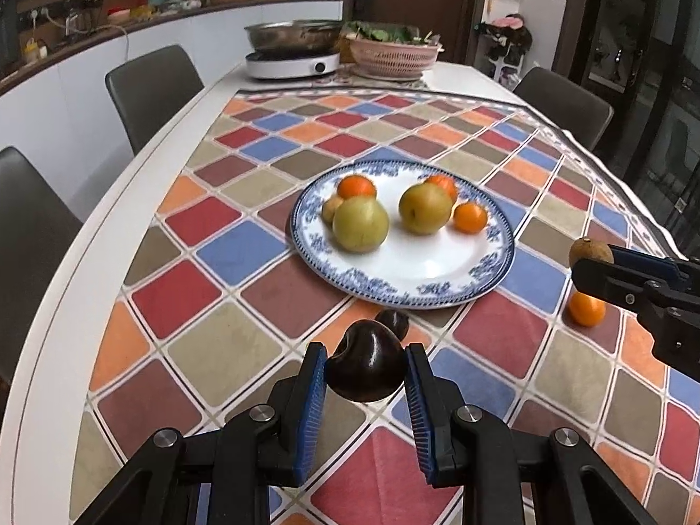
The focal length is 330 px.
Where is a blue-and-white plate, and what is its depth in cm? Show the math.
Position in the image: (449, 266)
Edges: (292, 211), (512, 258)
Size in pixels = sqrt((512 - 292)**2 + (258 - 211)**2) = 225 px
Actual size ~ 21.2 cm
Depth = focal length * actual size / size in pixels = 330 * 21.2 / 225 = 31.1 cm
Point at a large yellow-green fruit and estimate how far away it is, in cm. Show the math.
Position in the image: (426, 204)
Edges: (400, 216), (451, 201)
Size in pixels = sqrt((451 - 400)**2 + (216 - 201)**2) = 53 px
Actual size ~ 5.0 cm
Depth = focal length * actual size / size in pixels = 330 * 5.0 / 53 = 31.1 cm
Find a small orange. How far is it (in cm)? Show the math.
Position in the image: (355, 185)
Edges: (337, 187), (374, 185)
Size in pixels = sqrt((374 - 337)**2 + (187 - 185)**2) = 37 px
Actual size ~ 3.7 cm
Depth = focal length * actual size / size in pixels = 330 * 3.7 / 37 = 33.0 cm
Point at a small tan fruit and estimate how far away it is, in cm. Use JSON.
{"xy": [586, 247], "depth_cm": 14.6}
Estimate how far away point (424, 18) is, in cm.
182.1
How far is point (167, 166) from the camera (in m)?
0.396
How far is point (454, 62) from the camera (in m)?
2.079
